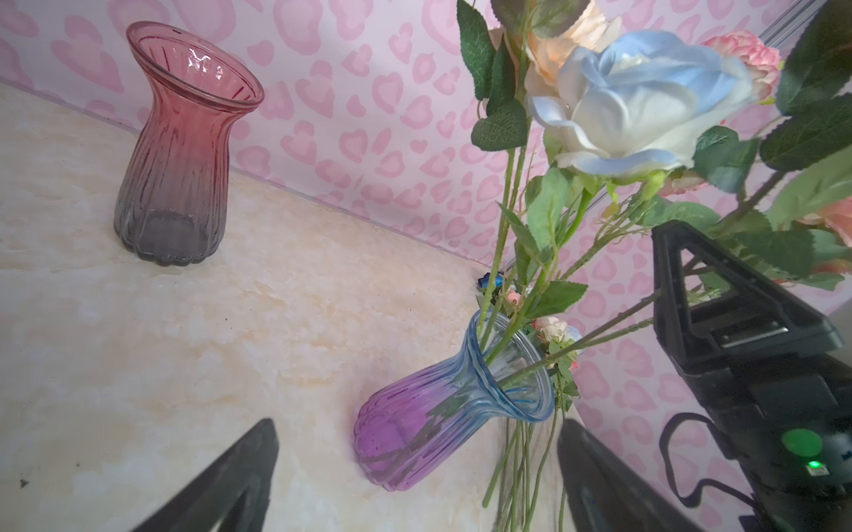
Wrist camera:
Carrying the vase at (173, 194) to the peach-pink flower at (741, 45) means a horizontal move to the right in the frame.
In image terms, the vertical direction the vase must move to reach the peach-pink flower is up.
